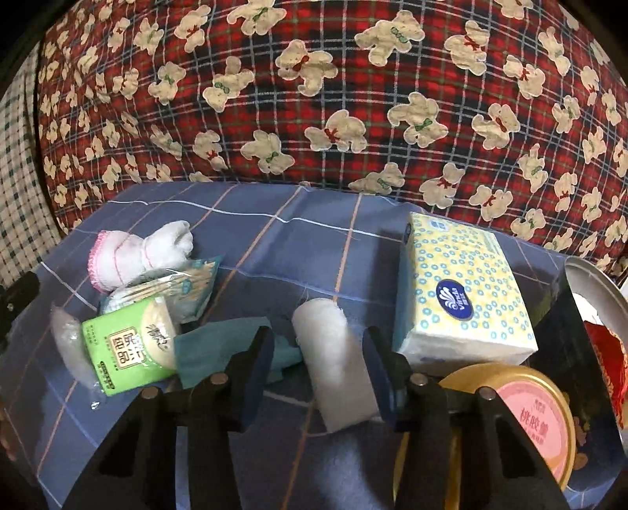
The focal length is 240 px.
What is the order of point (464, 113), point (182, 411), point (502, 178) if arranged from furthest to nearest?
point (502, 178) > point (464, 113) > point (182, 411)

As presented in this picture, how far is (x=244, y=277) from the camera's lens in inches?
7.65

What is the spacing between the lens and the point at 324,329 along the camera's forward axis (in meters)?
0.129

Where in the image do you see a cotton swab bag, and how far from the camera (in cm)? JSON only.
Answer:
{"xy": [185, 288], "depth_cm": 15.6}

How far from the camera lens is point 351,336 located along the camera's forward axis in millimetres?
131

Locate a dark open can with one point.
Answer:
(589, 290)

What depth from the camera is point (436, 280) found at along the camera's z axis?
132 mm

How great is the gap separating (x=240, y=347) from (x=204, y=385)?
0.059 meters

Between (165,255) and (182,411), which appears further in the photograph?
(165,255)

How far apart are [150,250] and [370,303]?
0.181 m

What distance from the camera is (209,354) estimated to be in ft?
0.380

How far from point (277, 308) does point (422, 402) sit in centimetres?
12.9

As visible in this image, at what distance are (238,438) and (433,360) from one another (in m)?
0.122

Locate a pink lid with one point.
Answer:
(530,416)

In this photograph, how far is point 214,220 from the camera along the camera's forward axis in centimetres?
25.9

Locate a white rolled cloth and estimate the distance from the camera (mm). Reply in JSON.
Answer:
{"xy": [336, 359], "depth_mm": 116}

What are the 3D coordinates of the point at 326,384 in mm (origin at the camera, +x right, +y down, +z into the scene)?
(5, 57, 111)

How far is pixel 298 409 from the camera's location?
0.400ft

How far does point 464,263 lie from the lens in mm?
143

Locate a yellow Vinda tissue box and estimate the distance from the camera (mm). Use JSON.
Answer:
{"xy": [463, 290], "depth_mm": 124}

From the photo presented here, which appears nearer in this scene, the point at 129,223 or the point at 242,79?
the point at 242,79

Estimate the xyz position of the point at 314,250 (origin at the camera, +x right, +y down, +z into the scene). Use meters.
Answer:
(-0.002, -0.018, 0.226)

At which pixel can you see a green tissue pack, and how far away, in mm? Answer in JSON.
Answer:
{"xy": [128, 349], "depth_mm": 104}
